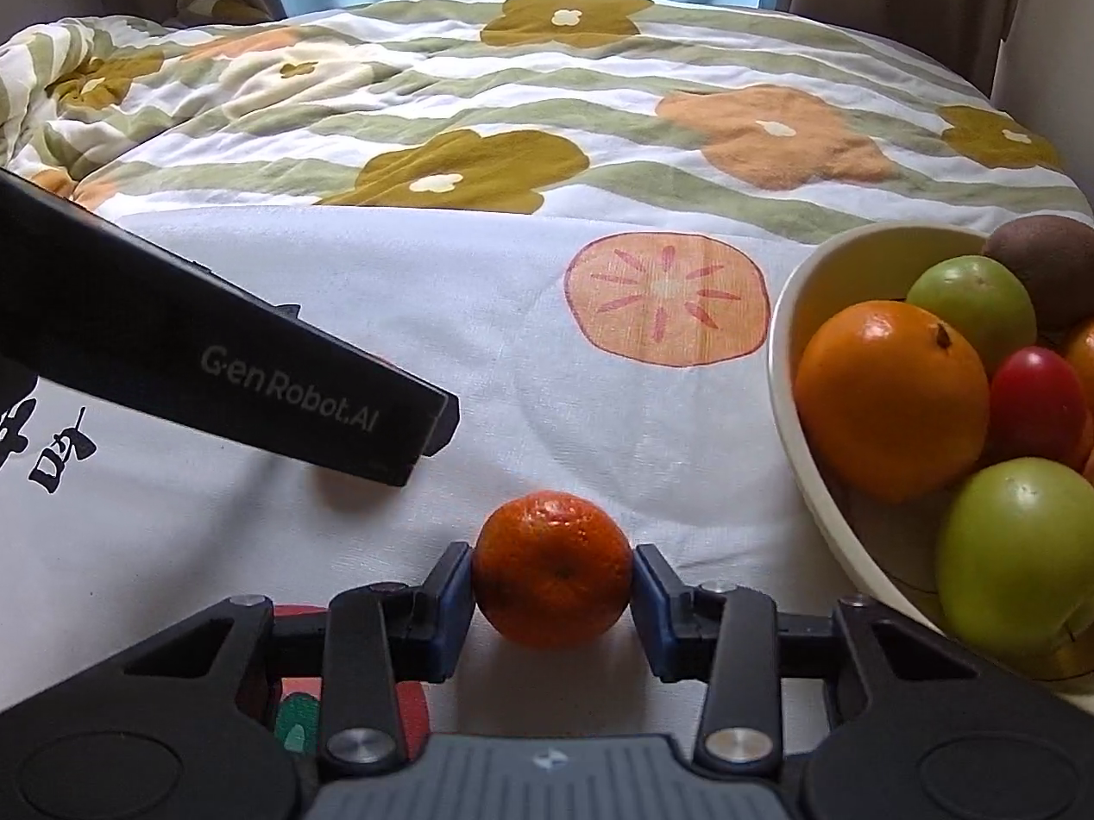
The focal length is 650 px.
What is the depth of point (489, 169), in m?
0.633
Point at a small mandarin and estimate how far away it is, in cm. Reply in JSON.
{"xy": [552, 567], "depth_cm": 12.6}
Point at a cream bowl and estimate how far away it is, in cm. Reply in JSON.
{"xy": [789, 369], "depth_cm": 17.5}
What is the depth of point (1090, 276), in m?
0.176
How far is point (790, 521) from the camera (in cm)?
18.2
